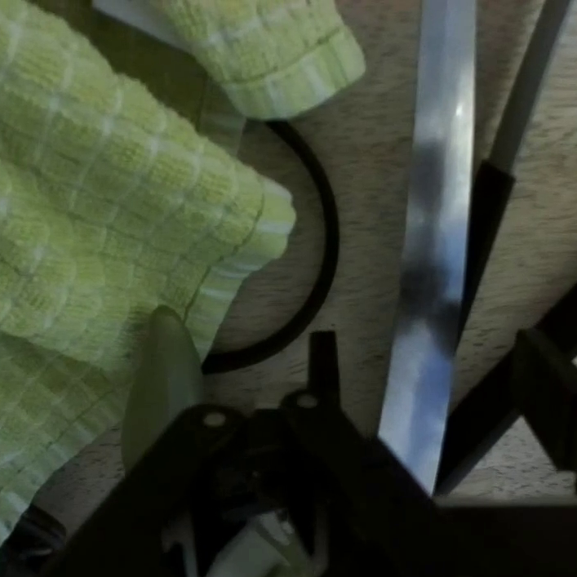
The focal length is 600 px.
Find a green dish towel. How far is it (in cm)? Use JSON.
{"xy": [11, 219], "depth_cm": 12.8}
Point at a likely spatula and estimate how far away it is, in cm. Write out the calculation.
Position in the image: (435, 237)
Opposite edges: (404, 243), (467, 249)
Span in pixels = sqrt((467 - 404)^2 + (249 - 243)^2) = 63 px
True span: about 1.7 cm
Distance from the camera = focal length * true span / span in pixels = 600 * 1.7 / 63 = 16.2 cm
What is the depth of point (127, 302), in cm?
16.1
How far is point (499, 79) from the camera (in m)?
0.163
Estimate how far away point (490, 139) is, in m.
0.170
